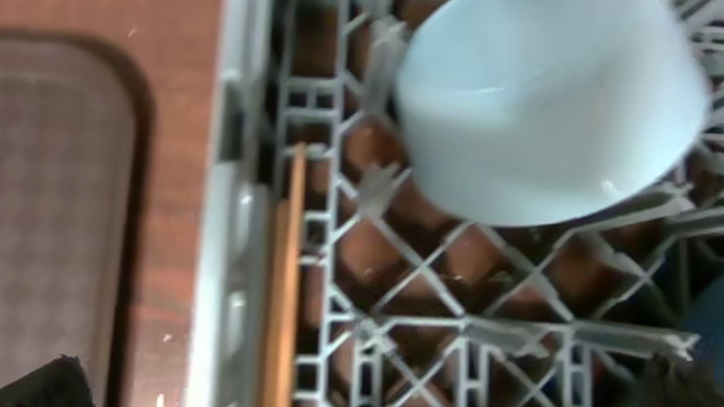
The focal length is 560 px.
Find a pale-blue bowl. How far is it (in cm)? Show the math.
Position in the image: (550, 93)
Endpoints: (403, 133), (692, 50)
Size in pixels = sqrt((692 - 403)^2 + (133 - 50)^2) = 301 px
Actual size ≈ 10.4 cm
Distance from the camera = focal length * actual size / size in pixels = 560 * 10.4 / 301 = 19.3 cm
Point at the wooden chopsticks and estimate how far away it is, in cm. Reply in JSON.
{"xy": [276, 358], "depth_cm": 24.7}
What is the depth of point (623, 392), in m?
0.259
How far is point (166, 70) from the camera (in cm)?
29.3
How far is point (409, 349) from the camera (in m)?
0.265
